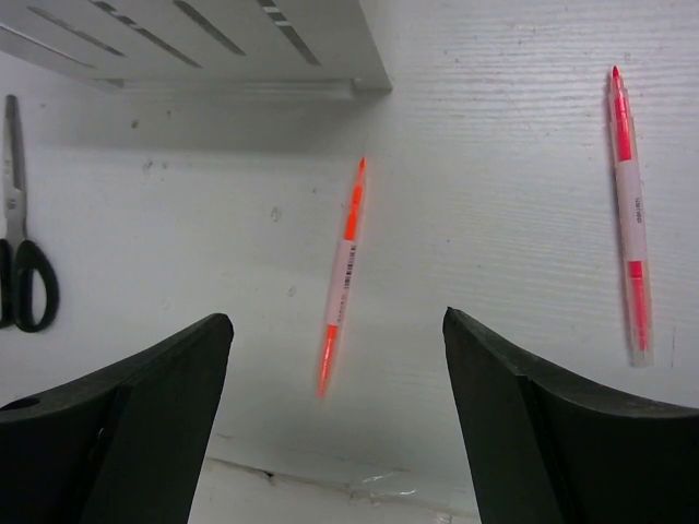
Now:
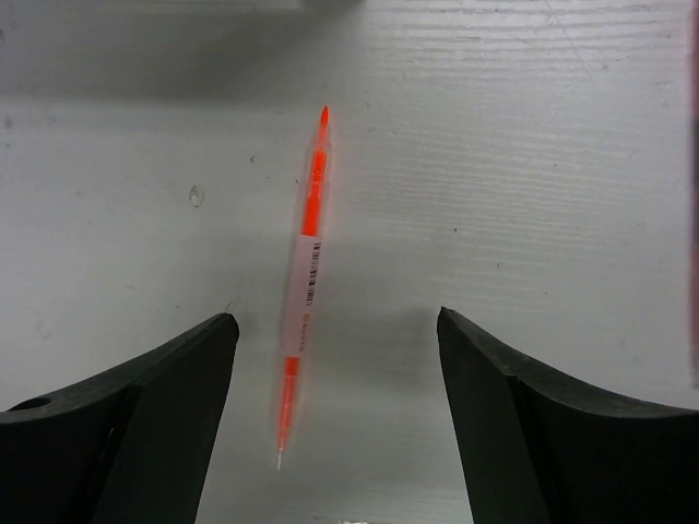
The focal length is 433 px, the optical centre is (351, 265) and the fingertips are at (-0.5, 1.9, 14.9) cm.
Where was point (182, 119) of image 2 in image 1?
[270, 165]
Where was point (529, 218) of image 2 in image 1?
[499, 234]
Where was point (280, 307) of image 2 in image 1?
[326, 289]
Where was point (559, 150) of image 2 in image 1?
[519, 188]
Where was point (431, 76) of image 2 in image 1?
[432, 139]
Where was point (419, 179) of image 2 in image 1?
[423, 206]
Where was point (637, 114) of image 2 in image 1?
[571, 164]
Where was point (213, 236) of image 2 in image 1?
[285, 240]
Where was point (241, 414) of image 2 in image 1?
[293, 366]
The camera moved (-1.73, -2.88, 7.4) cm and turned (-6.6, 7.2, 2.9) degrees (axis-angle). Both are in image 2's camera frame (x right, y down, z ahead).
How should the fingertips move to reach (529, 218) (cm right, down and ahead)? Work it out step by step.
In image 1: (499, 234)
Lens distortion: small
With the camera's turn undone = (499, 234) rotated by (6.6, -7.2, -2.9) degrees = (439, 179)
Disparity in x = 439 − 529 = -90 px
Pixels from centre = 439 − 351 = 88 px
Depth = (focal length × move right − pixels from centre × move ahead) / disparity = (433 × (-1.73) − 88 × 7.4) / (-90) = (-749.09 − 651.2) / (-90) = -1400.29 / (-90) = 15.6 cm
Right of the camera = (x − centre x) × depth / focal length = (529 − 351) × 15.6 / 433 = 6.4 cm
Down from the camera = (y − centre y) × depth / focal length = (218 − 265) × 15.6 / 433 = -1.7 cm
Offset = (right, down, depth) − fingertips = (6.4, -1.7, 15.6) − (-0.5, 1.9, 14.9) = (6.9, -3.6, 0.7) cm
Between the fingers? no
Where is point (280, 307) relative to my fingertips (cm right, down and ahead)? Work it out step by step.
In image 1: (326, 289)
Lens distortion: small
With the camera's turn undone = (326, 289) rotated by (6.6, -7.2, -2.9) degrees = (271, 242)
Disparity in y = 242 − 307 = -65 px
Pixels from centre = 242 − 265 = -23 px
Depth = (focal length × move down − pixels from centre × move ahead) / disparity = (433 × (-2.88) − (-23) × 7.4) / (-65) = (-1247.04 − (-170.2)) / (-65) = -1076.84 / (-65) = 16.6 cm
Right of the camera = (x − centre x) × depth / focal length = (280 − 351) × 16.6 / 433 = -2.7 cm
Down from the camera = (y − centre y) × depth / focal length = (307 − 265) × 16.6 / 433 = 1.6 cm
Offset = (right, down, depth) − fingertips = (-2.7, 1.6, 16.6) − (-0.5, 1.9, 14.9) = (-2.2, -0.3, 1.7) cm
Between the fingers? maybe
